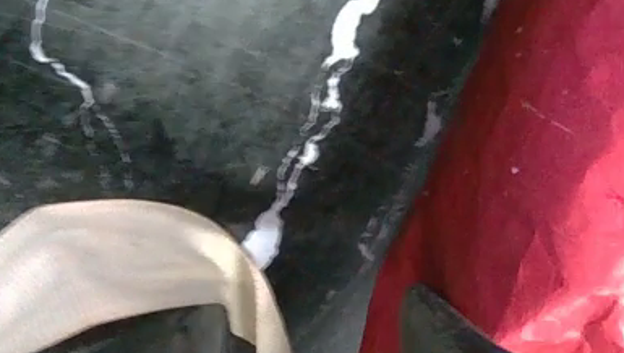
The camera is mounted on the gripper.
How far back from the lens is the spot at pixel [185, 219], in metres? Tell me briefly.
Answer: The depth of the spot at pixel [185, 219] is 0.134 metres.
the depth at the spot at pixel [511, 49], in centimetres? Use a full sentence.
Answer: Seen from the camera, the spot at pixel [511, 49] lies at a depth of 13.7 centimetres.
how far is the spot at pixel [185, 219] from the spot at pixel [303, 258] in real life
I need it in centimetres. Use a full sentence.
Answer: Taking depth into account, the spot at pixel [303, 258] and the spot at pixel [185, 219] are 3.8 centimetres apart.
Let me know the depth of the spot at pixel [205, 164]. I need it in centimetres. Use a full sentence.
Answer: The camera sees the spot at pixel [205, 164] at a depth of 13.0 centimetres.
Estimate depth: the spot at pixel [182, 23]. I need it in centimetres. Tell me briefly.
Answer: The depth of the spot at pixel [182, 23] is 11.2 centimetres.
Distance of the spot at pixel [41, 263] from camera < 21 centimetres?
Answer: Yep.
